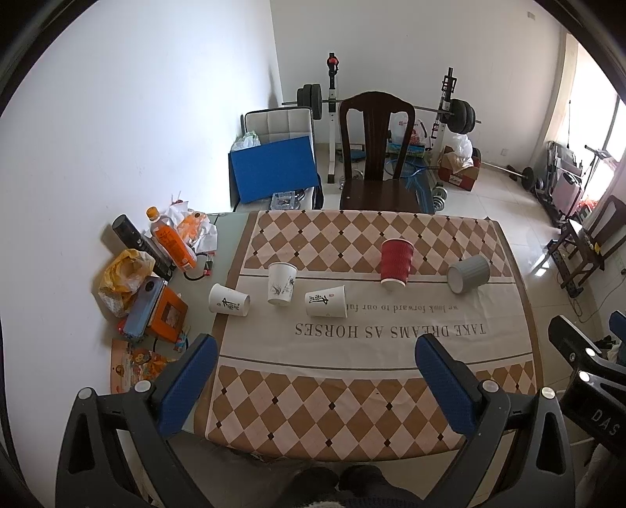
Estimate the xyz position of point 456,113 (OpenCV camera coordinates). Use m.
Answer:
(1.183, -1.257, 1.444)

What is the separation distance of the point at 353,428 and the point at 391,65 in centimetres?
242.6

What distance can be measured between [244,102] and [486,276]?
1.48 metres

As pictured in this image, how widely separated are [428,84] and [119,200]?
242.4cm

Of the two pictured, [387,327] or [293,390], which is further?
[387,327]

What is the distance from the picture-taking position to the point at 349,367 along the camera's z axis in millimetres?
483

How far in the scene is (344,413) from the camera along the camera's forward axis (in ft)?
1.40

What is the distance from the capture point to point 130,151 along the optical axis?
46.9 centimetres

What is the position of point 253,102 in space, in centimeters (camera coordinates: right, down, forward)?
(-41.0, -108.5, 130.2)

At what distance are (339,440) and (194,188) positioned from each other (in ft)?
3.15

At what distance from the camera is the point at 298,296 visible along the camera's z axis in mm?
592

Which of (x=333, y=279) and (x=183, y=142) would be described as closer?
(x=333, y=279)

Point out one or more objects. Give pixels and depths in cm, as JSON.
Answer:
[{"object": "red ribbed cup", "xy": [396, 262], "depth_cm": 54.9}, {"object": "grey ribbed cup", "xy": [468, 273], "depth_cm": 50.4}, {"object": "dark wooden chair", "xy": [375, 156], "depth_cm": 123.7}, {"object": "checked tablecloth", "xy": [352, 395], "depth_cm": 44.7}]

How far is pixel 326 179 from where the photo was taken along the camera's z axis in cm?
201.1

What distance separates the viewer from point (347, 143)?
1.20m

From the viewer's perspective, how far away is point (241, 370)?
49.1 centimetres

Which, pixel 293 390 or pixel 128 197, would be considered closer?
pixel 293 390

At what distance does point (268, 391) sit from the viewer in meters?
0.46
